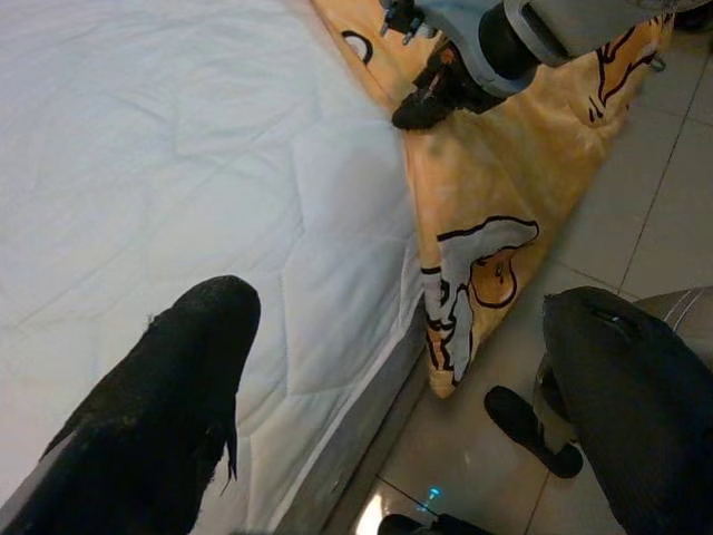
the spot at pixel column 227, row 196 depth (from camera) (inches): 13.8
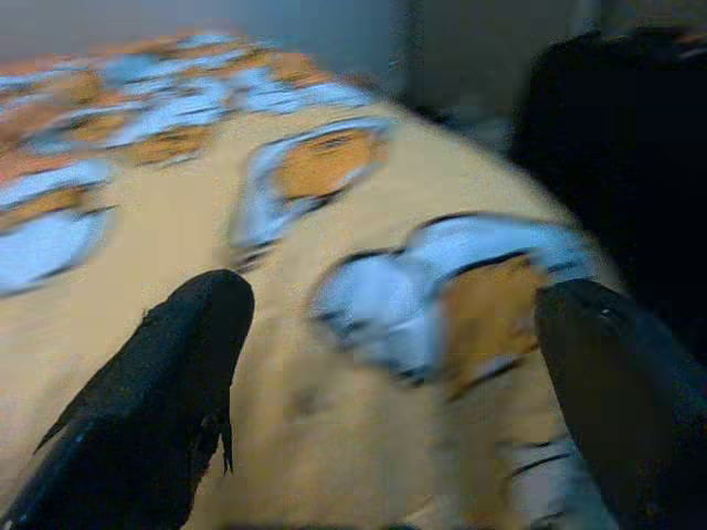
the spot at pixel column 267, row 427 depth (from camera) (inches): 12.2
